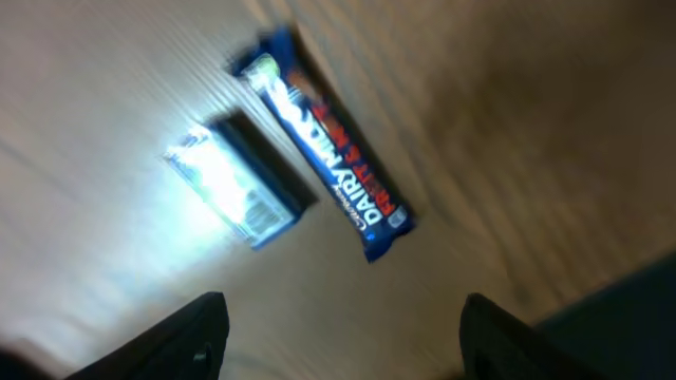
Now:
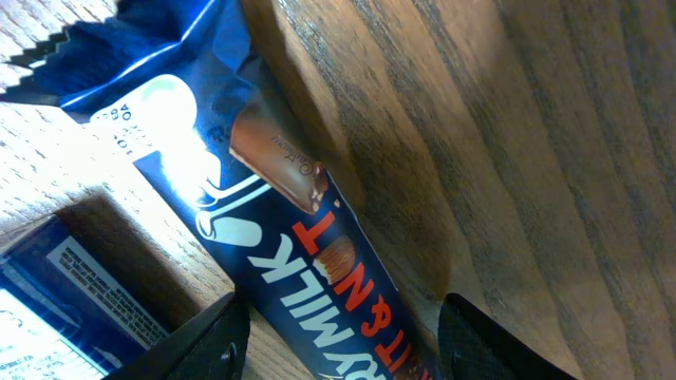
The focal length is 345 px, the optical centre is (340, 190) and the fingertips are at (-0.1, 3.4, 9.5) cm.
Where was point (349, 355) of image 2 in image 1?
[341, 170]
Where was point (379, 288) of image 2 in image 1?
[352, 140]
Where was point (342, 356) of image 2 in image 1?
[339, 171]
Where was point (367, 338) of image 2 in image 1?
[348, 161]
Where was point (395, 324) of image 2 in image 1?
[362, 160]
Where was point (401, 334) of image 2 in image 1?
[366, 165]
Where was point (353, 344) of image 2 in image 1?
[342, 164]
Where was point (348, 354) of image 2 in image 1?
[341, 169]
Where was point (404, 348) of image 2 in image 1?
[368, 173]
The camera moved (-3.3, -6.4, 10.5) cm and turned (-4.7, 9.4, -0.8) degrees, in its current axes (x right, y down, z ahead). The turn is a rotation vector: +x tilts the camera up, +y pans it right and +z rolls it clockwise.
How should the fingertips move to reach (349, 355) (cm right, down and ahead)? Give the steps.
Match in image 1: (341, 170)
Lens distortion: small
Without the rotation = (341, 170) rotated by (4.7, -9.4, 0.8) degrees = (284, 141)
Disparity in y = 141 - 355 = -214 px
Pixels from centre = 141 - 190 = -49 px
Depth = (focal length * move down - pixels from centre * move ahead) / disparity = (345 * (-6.4) - (-49) * 10.5) / (-214) = (-2208 - (-514.5)) / (-214) = -1693.5 / (-214) = 7.9 cm
Right of the camera = (x - centre x) * depth / focal length = (349 - 340) * 7.9 / 345 = 0.2 cm
Down from the camera = (y - centre y) * depth / focal length = (355 - 190) * 7.9 / 345 = 3.8 cm
From the fingertips = (right, down, depth) - fingertips = (0.2, 3.8, 7.9) - (-0.1, 3.4, 9.5) = (0.3, 0.4, -1.6) cm
Is that point where the fingertips would close? yes
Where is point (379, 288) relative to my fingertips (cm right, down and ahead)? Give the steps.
Match in image 1: (352, 140)
Lens distortion: small
Without the rotation = (352, 140) rotated by (4.7, -9.4, 0.8) degrees = (296, 110)
Disparity in y = 110 - 288 = -178 px
Pixels from centre = 110 - 190 = -80 px
Depth = (focal length * move down - pixels from centre * move ahead) / disparity = (345 * (-6.4) - (-80) * 10.5) / (-178) = (-2208 - (-840)) / (-178) = -1368 / (-178) = 7.7 cm
Right of the camera = (x - centre x) * depth / focal length = (379 - 340) * 7.7 / 345 = 0.9 cm
Down from the camera = (y - centre y) * depth / focal length = (288 - 190) * 7.7 / 345 = 2.2 cm
From the fingertips = (right, down, depth) - fingertips = (0.9, 2.2, 7.7) - (-0.1, 3.4, 9.5) = (1.0, -1.2, -1.8) cm
Is that point where the fingertips would close? no
